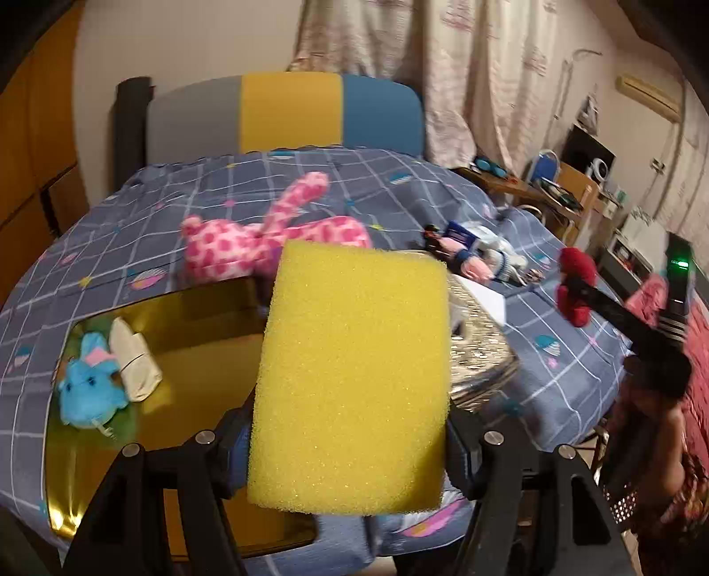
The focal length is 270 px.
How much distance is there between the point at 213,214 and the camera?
51.9 cm

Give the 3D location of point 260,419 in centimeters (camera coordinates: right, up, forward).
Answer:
(-2.8, -3.5, 8.0)

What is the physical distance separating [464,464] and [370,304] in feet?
0.207

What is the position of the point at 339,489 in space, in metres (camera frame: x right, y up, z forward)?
(-0.003, -0.058, 0.074)

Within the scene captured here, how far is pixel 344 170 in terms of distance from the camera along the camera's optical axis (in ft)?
2.489

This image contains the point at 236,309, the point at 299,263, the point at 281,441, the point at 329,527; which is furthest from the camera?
the point at 236,309

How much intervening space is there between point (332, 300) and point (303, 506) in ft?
0.237

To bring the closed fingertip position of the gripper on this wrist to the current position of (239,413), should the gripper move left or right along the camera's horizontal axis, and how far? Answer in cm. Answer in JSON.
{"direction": "left", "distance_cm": 3.8}

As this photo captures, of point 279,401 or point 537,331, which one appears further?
point 537,331

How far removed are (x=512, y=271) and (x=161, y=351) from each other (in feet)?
1.919

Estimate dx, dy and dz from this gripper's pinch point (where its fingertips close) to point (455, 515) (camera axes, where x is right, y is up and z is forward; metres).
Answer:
(0.102, -0.161, 0.059)

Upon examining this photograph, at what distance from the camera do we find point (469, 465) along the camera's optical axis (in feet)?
0.215

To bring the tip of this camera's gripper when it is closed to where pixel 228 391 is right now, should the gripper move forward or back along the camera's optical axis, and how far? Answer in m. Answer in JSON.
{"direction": "forward", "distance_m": 0.127}

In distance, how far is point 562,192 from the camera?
1354 mm

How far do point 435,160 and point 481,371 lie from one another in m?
1.172

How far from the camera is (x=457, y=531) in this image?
0.607ft

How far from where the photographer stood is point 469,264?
43.1cm

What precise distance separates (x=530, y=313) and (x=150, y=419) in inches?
22.49

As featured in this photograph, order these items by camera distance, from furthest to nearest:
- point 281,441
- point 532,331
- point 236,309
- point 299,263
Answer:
point 532,331, point 236,309, point 299,263, point 281,441

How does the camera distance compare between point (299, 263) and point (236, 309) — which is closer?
point (299, 263)

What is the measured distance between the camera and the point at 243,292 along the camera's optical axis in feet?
1.020

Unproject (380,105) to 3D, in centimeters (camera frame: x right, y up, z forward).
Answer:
(13.0, 81.5, 86.0)

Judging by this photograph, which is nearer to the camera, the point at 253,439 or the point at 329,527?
the point at 253,439

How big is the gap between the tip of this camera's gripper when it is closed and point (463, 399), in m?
0.098

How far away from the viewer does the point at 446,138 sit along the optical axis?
39.74 inches

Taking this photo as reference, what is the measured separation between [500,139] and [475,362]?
131.5cm

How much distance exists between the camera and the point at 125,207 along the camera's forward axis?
0.554m
